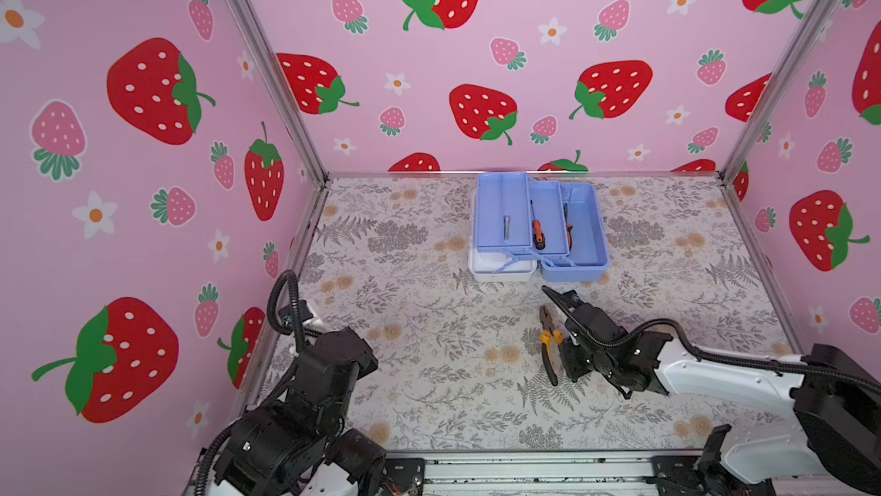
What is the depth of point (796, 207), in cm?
98.9
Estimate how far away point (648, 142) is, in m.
1.207
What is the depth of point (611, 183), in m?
1.220
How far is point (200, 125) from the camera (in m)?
0.786
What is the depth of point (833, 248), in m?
0.882
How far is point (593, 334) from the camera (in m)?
0.657
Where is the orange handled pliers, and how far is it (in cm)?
(570, 228), 110.8 cm
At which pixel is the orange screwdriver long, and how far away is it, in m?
(538, 232), 0.999 m
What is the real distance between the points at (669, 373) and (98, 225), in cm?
81.0
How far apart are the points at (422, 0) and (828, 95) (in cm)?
88.1
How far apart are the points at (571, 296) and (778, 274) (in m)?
0.639
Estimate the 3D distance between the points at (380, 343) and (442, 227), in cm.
33.4
